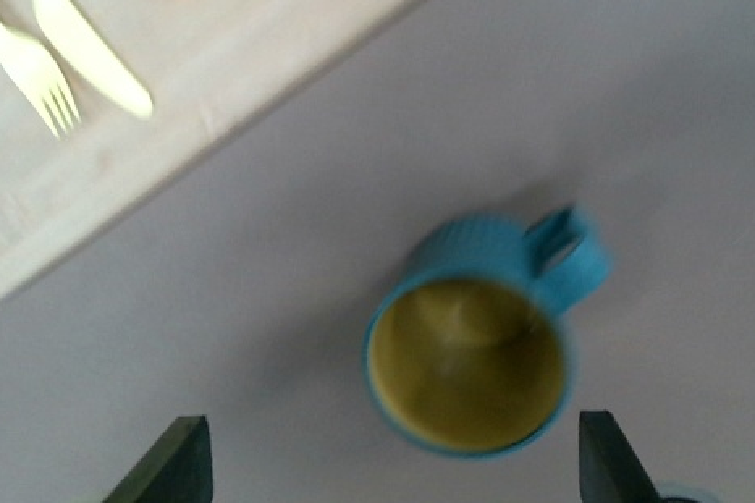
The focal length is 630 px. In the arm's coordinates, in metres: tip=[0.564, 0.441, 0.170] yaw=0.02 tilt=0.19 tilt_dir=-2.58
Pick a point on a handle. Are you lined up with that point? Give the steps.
Handle: pixel (571, 262)
Where the gripper would land: (469, 236)
Gap right in the picture ~ 0.049 m
Gap up in the picture ~ 0.016 m (measured parallel to the ground, though from here the point appears below the landing spot)
Picture right, in the arm's axes = (cos(yaw), sin(yaw)) = (cos(0.02), sin(0.02)) = (1.000, 0.020)
Picture up, in the arm's axes = (-sin(yaw), cos(yaw)) = (-0.020, 1.000)
Move = gap right * picture right + gap up * picture up = 0.049 * (1.000, 0.020) + 0.016 * (-0.020, 1.000) = (0.049, 0.017) m
Target = tip + move = (0.564, 0.441) + (0.049, 0.017) = (0.613, 0.458) m
Distance to move = sqrt(0.049**2 + 0.017**2) = 0.052 m
Lined up (within 0.02 m)? 0.052 >= 0.02, so no
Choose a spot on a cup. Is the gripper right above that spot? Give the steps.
Cup: pixel (468, 343)
Where the gripper would land: (469, 236)
Gap right in the picture ~ 0.002 m
Gap up in the picture ~ -0.053 m
Picture right, in the arm's axes = (cos(yaw), sin(yaw)) = (cos(0.02), sin(0.02)) = (1.000, 0.020)
Picture up, in the arm's axes = (-sin(yaw), cos(yaw)) = (-0.020, 1.000)
Move = gap right * picture right + gap up * picture up = 0.002 * (1.000, 0.020) + (-0.053) * (-0.020, 1.000) = (0.003, -0.053) m
Target = tip + move = (0.564, 0.441) + (0.003, -0.053) = (0.567, 0.388) m
Distance to move = sqrt(0.003**2 + (-0.053)**2) = 0.053 m
Lined up (within 0.02 m)? 0.053 >= 0.02, so no
